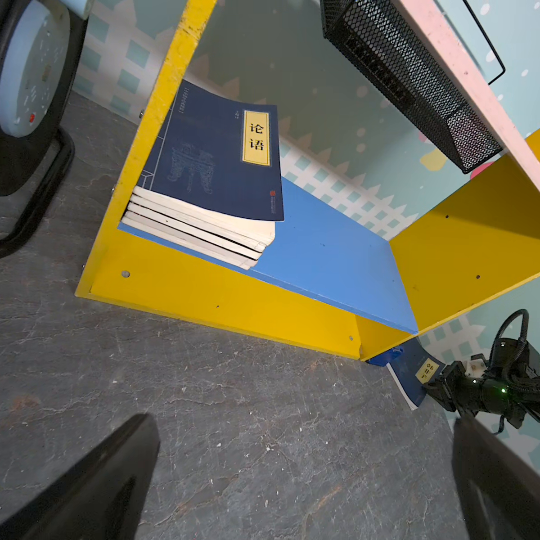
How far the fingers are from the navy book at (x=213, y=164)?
around 0.267 m
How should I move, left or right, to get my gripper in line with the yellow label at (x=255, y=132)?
left
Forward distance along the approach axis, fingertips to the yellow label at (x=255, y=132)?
around 0.321 m
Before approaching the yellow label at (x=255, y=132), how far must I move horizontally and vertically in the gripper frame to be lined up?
left: 0.052 m / up: 0.055 m
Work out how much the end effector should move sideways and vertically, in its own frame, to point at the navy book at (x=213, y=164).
left: 0.087 m / up: 0.034 m
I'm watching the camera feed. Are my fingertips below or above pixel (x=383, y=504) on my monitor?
above
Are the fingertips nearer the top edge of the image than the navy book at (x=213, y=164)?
no
